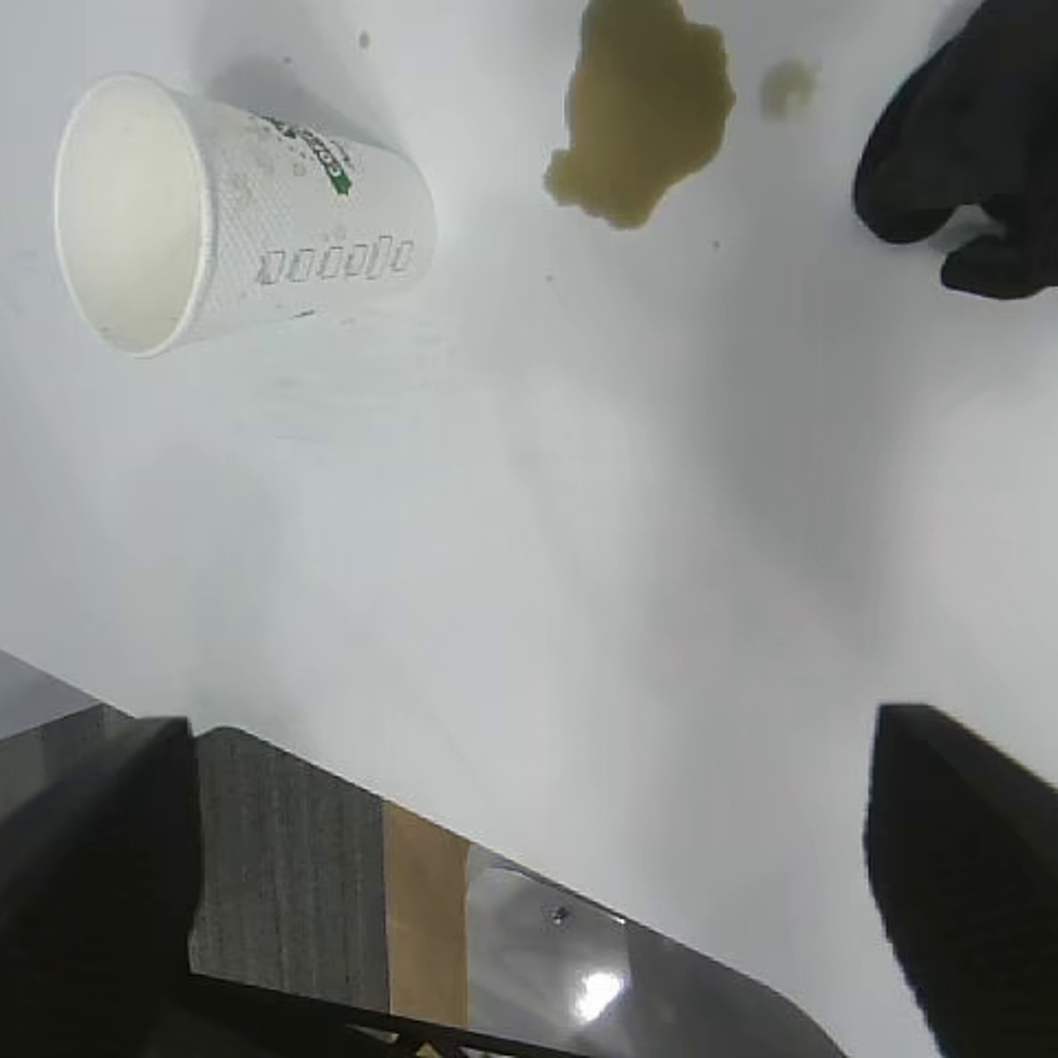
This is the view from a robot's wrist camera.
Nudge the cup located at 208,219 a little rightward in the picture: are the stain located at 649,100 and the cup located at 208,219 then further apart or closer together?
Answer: closer together
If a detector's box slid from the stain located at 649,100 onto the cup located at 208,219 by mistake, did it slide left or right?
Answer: left
